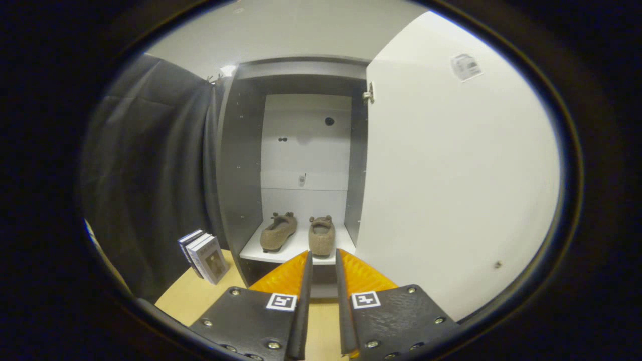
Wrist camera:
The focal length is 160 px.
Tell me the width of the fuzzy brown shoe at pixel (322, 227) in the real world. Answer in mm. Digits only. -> 71
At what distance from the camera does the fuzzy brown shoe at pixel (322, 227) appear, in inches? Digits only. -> 20.3
